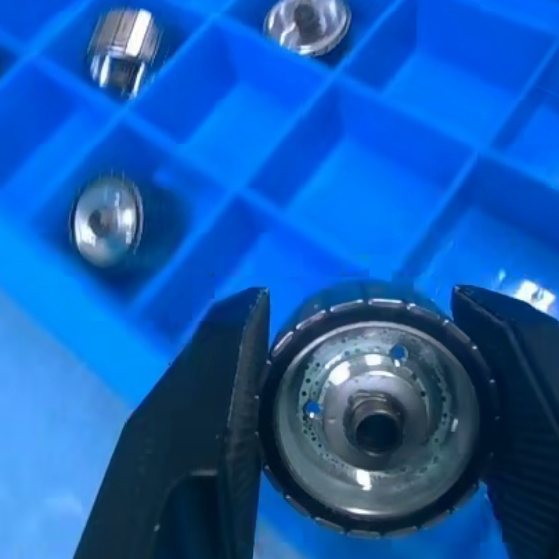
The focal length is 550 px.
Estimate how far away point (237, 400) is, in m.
0.067
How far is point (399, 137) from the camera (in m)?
0.184
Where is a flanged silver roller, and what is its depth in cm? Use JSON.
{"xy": [310, 20], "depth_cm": 20.5}
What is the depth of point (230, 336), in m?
0.076
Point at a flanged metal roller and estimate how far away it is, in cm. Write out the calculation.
Position in the image: (378, 407)
Endpoints: (348, 532), (408, 293)
Apparent span = sqrt((408 - 348)^2 + (532 - 293)^2) = 246 px
True span: about 3.6 cm
Depth = focal length * true span / apparent span = 550 * 3.6 / 246 = 8.0 cm
